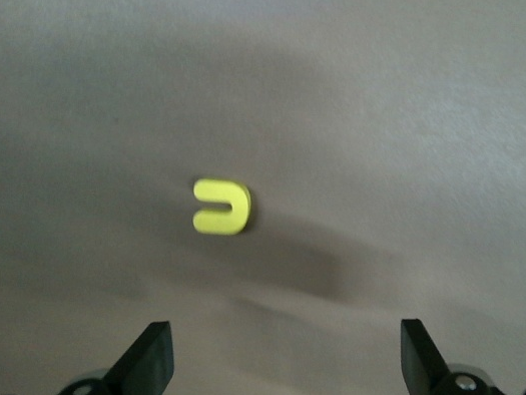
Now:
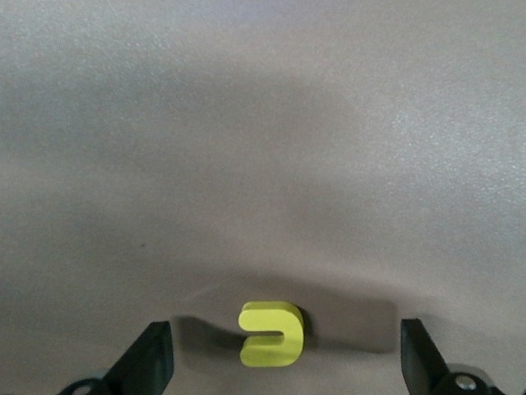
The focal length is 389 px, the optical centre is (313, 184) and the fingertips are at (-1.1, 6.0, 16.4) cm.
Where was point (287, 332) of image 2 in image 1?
[235, 204]
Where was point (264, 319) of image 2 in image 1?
[216, 190]
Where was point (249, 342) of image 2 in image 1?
[202, 211]
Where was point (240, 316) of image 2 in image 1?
[196, 186]
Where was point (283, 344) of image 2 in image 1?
[230, 215]
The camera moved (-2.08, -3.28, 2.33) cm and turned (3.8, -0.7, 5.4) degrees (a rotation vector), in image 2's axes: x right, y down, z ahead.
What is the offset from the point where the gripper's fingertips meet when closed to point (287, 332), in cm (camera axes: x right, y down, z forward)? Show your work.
Match in image 1: (235, 204)
Lens distortion: small
Corrected for the turn = (235, 204) rotated by (-3.8, 0.7, -5.4) degrees = (243, 237)
Shift in y = 237 - 332 = -95 px
Pixels from centre = 237 - 184 = 53 px
Depth = (focal length * move down - pixels from centre * move ahead) / shift = (389 * (-3.28) - 53 * 2.33) / (-95) = (-1275.92 - 123.49) / (-95) = -1399.41 / (-95) = 14.7 cm
Right of the camera = (x - centre x) * depth / focal length = (287 - 313) * 14.7 / 389 = -1.0 cm
Down from the camera = (y - centre y) * depth / focal length = (332 - 184) * 14.7 / 389 = 5.6 cm
From the fingertips = (right, down, depth) - fingertips = (-1.0, 5.6, 14.7) - (-1.1, 6.0, 16.4) = (0.1, -0.4, -1.7) cm
Is that point where the fingertips would close? yes
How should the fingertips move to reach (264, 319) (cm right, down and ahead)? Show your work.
Match in image 1: (216, 190)
Lens distortion: small
Corrected for the turn = (216, 190) rotated by (-3.8, 0.7, -5.4) degrees = (223, 225)
Shift in y = 225 - 319 = -94 px
Pixels from centre = 225 - 184 = 41 px
Depth = (focal length * move down - pixels from centre * move ahead) / shift = (389 * (-3.28) - 41 * 2.33) / (-94) = (-1275.92 - 95.53) / (-94) = -1371.45 / (-94) = 14.6 cm
Right of the camera = (x - centre x) * depth / focal length = (264 - 313) * 14.6 / 389 = -1.8 cm
Down from the camera = (y - centre y) * depth / focal length = (319 - 184) * 14.6 / 389 = 5.1 cm
From the fingertips = (right, down, depth) - fingertips = (-1.8, 5.1, 14.6) - (-1.1, 6.0, 16.4) = (-0.7, -0.9, -1.8) cm
Is that point where the fingertips would close? maybe
